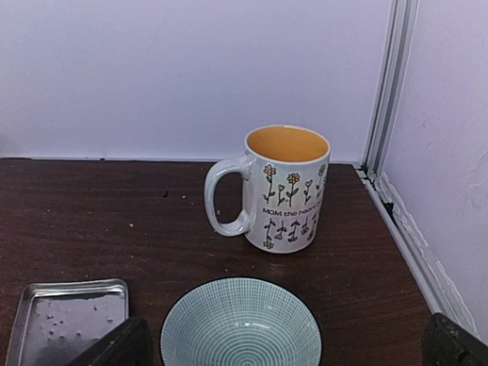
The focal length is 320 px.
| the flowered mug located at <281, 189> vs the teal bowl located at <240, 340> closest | The teal bowl |
